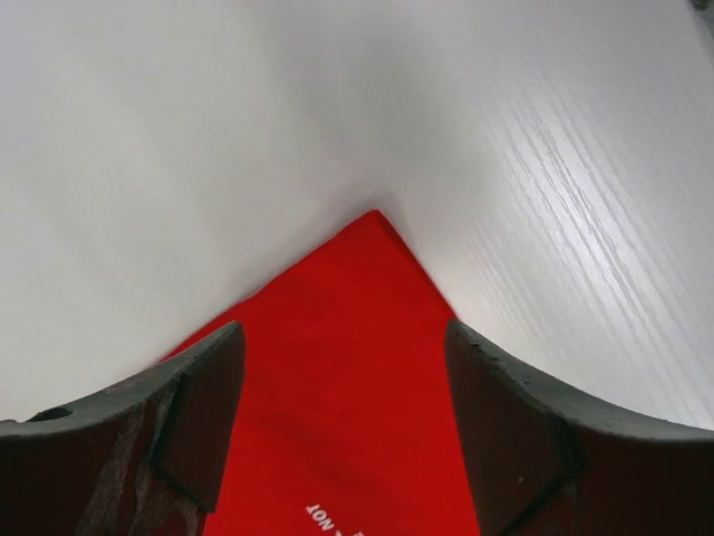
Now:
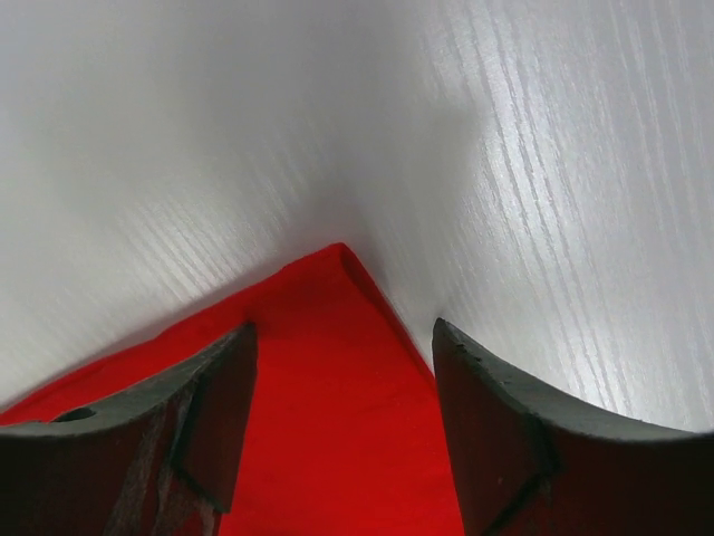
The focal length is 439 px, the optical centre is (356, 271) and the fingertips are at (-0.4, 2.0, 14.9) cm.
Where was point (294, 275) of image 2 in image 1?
[346, 237]
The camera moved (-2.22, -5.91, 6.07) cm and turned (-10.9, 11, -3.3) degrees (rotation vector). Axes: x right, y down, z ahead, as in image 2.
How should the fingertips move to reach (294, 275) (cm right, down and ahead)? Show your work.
In image 1: (346, 237)
Lens distortion: small
Corrected for the turn = (346, 237) rotated by (10.9, -11, 3.3) degrees = (263, 146)
Parallax in y = 146 - 275 = -129 px
Pixels from centre = 146 - 271 = -125 px
Depth = (focal length · move down - pixels from centre · move ahead) / parallax = (439 · (-5.91) - (-125) · 6.07) / (-129) = (-2594.49 - (-758.75)) / (-129) = -1835.74 / (-129) = 14.2 cm
Right of the camera = (x - centre x) · depth / focal length = (294 - 356) · 14.2 / 439 = -2.0 cm
Down from the camera = (y - centre y) · depth / focal length = (275 - 271) · 14.2 / 439 = 0.1 cm
Offset = (right, down, depth) - fingertips = (-2.0, 0.1, 14.2) - (-0.4, 2.0, 14.9) = (-1.6, -1.9, -0.7) cm
Is that point where the fingertips would close? maybe
